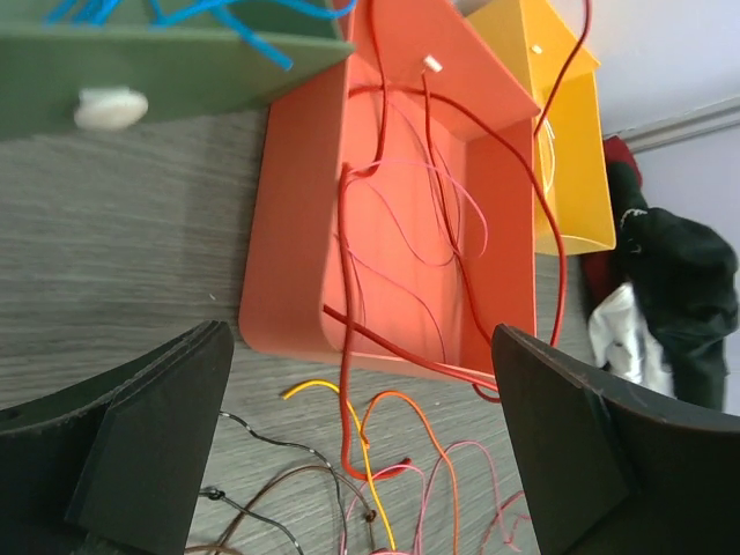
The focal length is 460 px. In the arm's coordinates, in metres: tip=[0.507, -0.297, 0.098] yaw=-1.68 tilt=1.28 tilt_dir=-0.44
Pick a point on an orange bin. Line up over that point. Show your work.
Orange bin: at (319, 127)
Going straight down, the gripper lands at: (316, 340)
Offset right in the image ~ 0.001 m
Offset up in the image ~ 0.089 m
Image right, in the arm's axes = (cos(yaw), sin(yaw)) = (cos(-1.68), sin(-1.68)) = (-0.109, -0.994)
Image up, in the arm's axes = (-sin(yaw), cos(yaw)) = (0.994, -0.109)
Move = offset right * image right + offset up * image up = 0.001 * (-0.109, -0.994) + 0.089 * (0.994, -0.109) = (0.088, -0.011) m
Target = tip + move = (0.507, -0.297) + (0.088, -0.011) = (0.595, -0.308) m
Length of the move = sqrt(0.088**2 + (-0.011)**2) = 0.089 m
Lined up already (within 0.02 m)? 0.089 >= 0.02, so no
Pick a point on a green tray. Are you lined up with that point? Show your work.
Green tray: at (193, 68)
Going straight down, the gripper lands at: (316, 340)
Offset right in the image ~ -0.056 m
Offset up in the image ~ 0.079 m
Image right, in the arm's axes = (cos(yaw), sin(yaw)) = (cos(-1.68), sin(-1.68)) = (-0.109, -0.994)
Image up, in the arm's axes = (-sin(yaw), cos(yaw)) = (0.994, -0.109)
Move = offset right * image right + offset up * image up = -0.056 * (-0.109, -0.994) + 0.079 * (0.994, -0.109) = (0.085, 0.047) m
Target = tip + move = (0.507, -0.297) + (0.085, 0.047) = (0.592, -0.250) m
Length of the move = sqrt(0.085**2 + 0.047**2) = 0.097 m
Lined up (within 0.02 m)? 0.097 >= 0.02, so no
